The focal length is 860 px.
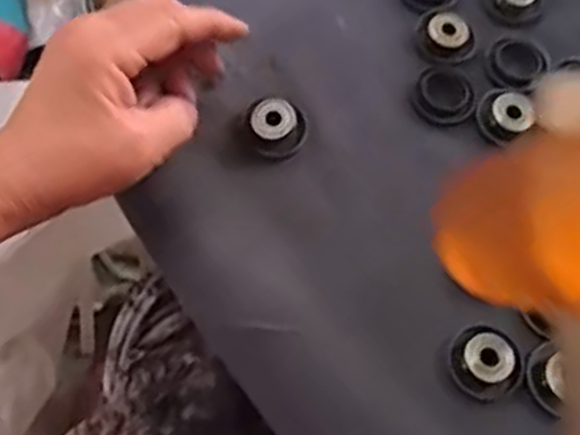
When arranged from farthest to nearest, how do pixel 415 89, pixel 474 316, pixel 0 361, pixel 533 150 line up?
pixel 0 361 > pixel 415 89 > pixel 474 316 > pixel 533 150

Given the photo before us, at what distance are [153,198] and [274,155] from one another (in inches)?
2.47

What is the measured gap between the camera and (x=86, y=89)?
1.167 ft

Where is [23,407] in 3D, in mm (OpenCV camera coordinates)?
(-209, 149, 679)

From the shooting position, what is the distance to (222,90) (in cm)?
44.1

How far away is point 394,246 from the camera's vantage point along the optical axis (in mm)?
407

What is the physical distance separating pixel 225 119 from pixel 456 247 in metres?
0.18

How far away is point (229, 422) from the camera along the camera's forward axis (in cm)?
45.5

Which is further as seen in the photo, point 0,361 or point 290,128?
point 0,361

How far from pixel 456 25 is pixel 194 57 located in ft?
0.47

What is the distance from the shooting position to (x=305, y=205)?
415mm

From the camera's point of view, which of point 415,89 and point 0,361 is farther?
point 0,361

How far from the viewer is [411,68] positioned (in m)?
0.46

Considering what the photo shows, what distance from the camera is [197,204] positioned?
0.41 m

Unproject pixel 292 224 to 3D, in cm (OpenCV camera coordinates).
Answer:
(0.1, 0.3, 41.1)

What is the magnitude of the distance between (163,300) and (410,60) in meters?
0.19

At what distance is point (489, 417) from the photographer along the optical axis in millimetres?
386

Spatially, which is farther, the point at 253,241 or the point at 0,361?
the point at 0,361

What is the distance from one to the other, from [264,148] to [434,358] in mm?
127

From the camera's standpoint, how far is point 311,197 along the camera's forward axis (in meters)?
0.42

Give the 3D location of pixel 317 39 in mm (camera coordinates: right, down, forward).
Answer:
(15, -96, 463)

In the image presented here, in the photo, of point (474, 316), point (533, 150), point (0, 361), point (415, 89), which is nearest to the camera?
point (533, 150)

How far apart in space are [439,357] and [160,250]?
0.449 feet
